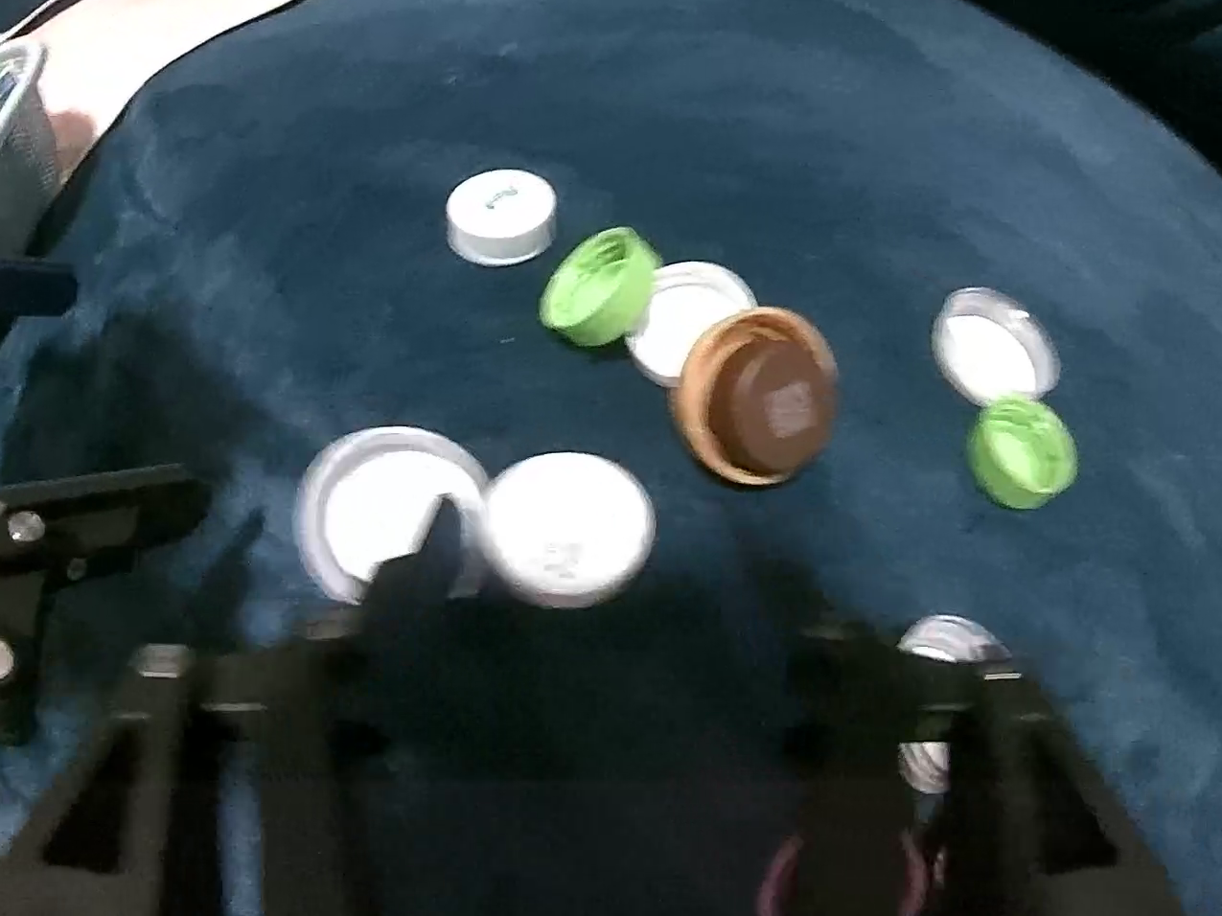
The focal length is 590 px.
will need to grip the dotted white cap at (499, 217), how wide is it
[cm] A rough figure will do. Number only.
Answer: 3
Now determine: the dotted white cap at (499, 217) or the dark blue blanket at (809, 122), which is farther from the camera?
Answer: dark blue blanket
Depth to the green cap at (595, 295), please. [cm] A rough figure will do. Number only.
Answer: 14
